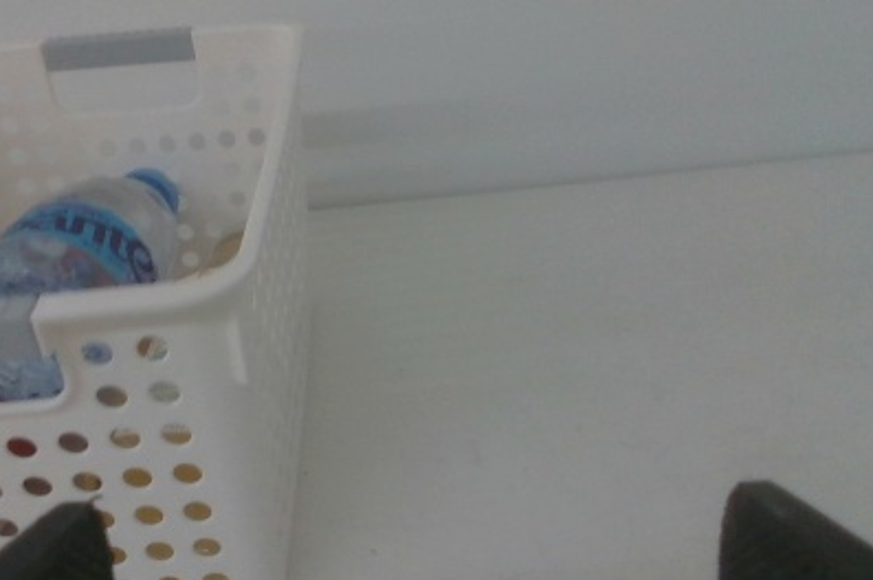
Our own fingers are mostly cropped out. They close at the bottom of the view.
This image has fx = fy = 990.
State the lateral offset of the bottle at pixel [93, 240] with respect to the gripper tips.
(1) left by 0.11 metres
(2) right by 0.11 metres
(1) left by 0.11 metres
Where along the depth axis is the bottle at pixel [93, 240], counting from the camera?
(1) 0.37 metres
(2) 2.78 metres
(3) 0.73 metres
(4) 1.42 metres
(1) 0.37 metres
